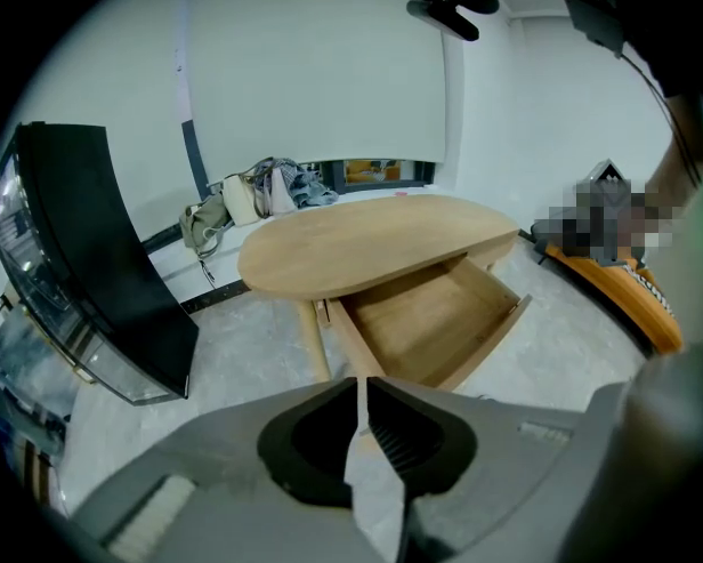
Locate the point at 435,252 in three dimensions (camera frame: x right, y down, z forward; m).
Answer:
(0.157, -0.054, 0.301)

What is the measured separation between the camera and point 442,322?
30.9cm

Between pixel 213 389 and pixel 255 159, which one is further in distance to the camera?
pixel 255 159

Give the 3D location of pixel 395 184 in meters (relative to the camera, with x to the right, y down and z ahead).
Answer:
(0.374, -0.839, 1.345)

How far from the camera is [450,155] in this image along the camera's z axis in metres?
1.09

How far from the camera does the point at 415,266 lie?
27.6 centimetres

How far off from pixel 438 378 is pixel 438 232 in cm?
32.2

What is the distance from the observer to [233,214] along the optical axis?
2.360 ft

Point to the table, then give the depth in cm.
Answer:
(374,239), 35.6 cm

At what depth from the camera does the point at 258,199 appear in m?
0.75

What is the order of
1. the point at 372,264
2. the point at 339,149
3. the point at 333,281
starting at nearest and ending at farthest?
the point at 333,281, the point at 372,264, the point at 339,149

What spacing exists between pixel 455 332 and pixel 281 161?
2.973ft

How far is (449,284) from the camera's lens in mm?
383

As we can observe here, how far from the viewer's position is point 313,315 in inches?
13.69

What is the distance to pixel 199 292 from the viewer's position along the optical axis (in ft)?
2.61

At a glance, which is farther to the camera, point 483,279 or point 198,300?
point 198,300

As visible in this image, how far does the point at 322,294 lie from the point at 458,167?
1.54 m

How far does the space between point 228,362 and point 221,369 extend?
0.135ft

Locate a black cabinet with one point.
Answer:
(90, 257)

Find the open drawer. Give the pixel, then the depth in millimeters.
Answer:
(438, 319), 315 millimeters
